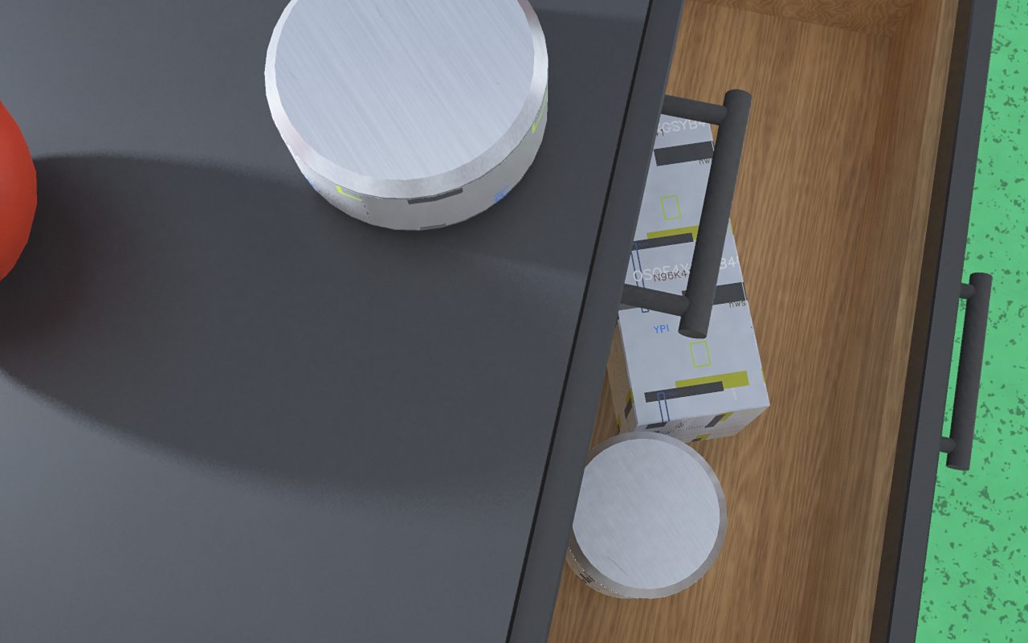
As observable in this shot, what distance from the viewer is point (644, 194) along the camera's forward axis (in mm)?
515

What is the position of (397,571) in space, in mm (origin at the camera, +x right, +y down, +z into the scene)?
(-34, 73, 301)

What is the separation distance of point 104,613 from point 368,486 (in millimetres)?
84

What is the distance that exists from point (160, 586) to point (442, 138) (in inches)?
6.07

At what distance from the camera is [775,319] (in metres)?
0.593

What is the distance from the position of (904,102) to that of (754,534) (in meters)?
0.251

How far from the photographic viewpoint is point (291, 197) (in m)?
0.332

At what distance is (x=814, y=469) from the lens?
1.871 feet

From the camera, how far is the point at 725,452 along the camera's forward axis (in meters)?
0.574

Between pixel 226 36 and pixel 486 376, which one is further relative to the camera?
pixel 226 36

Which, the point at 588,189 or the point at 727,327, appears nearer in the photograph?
the point at 588,189

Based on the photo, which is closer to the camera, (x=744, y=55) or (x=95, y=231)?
(x=95, y=231)

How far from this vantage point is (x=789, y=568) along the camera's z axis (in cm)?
55.7

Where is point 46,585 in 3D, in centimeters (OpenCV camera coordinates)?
(-13.7, 7.7, 30.2)

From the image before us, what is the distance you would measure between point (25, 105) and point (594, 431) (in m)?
0.342

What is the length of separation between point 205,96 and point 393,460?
138 millimetres

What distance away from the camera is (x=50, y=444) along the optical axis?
1.026 feet

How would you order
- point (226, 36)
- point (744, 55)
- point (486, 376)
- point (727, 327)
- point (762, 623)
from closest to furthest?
point (486, 376) → point (226, 36) → point (727, 327) → point (762, 623) → point (744, 55)

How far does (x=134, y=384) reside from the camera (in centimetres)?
31.7

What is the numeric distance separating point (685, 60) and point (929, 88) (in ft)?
0.527

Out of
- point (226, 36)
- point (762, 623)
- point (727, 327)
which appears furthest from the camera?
point (762, 623)

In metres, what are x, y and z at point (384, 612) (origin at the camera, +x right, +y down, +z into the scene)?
(-0.037, 0.084, 0.298)

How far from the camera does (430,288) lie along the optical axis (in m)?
0.323
